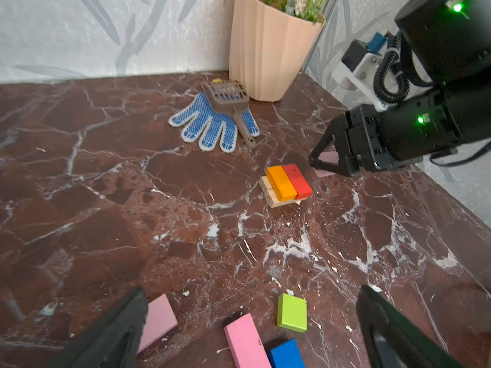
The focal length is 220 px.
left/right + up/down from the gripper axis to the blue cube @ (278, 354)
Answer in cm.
Shift 3 centimetres right and 17 centimetres down.
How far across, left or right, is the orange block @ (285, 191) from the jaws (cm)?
Around 6 centimetres right.
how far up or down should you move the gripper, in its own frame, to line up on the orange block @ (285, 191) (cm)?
Go 9 centimetres down.
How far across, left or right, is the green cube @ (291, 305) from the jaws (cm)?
Around 5 centimetres right.
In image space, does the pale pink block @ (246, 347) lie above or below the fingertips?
The pale pink block @ (246, 347) appears below the fingertips in the picture.
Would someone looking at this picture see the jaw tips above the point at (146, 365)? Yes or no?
Yes.
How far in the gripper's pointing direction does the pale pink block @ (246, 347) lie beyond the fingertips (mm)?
About 60 millimetres along the axis.
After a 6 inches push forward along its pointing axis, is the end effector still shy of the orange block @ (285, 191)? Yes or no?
Yes.
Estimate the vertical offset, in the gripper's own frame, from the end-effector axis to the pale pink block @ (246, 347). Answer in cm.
Move the gripper 16 centimetres down.
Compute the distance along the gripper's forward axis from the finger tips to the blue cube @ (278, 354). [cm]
6 centimetres ahead.
